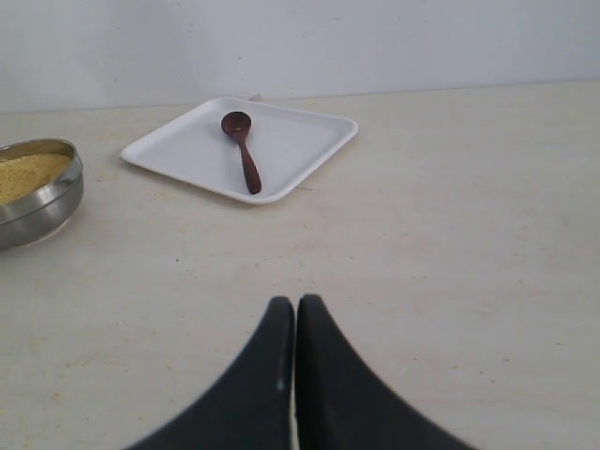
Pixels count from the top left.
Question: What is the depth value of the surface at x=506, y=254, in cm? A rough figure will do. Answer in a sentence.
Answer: From the lens, the surface at x=506, y=254 is about 37 centimeters away.

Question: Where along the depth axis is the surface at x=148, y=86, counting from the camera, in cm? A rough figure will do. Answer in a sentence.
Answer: The camera sees the surface at x=148, y=86 at a depth of 72 centimeters.

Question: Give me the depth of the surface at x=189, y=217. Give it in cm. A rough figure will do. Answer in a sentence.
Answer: The estimated depth of the surface at x=189, y=217 from the camera is 47 centimeters.

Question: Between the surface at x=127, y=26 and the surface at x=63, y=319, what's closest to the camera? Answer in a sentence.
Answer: Between the surface at x=127, y=26 and the surface at x=63, y=319, the one that comes first in depth is the surface at x=63, y=319.

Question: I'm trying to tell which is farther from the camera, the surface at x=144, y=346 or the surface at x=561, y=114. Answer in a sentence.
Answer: From the camera's viewpoint, the farther of the surface at x=144, y=346 and the surface at x=561, y=114 is the surface at x=561, y=114.

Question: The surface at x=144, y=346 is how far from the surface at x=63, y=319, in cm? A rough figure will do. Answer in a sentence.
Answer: Between the surface at x=63, y=319 and the surface at x=144, y=346, the distance is 9 centimeters.

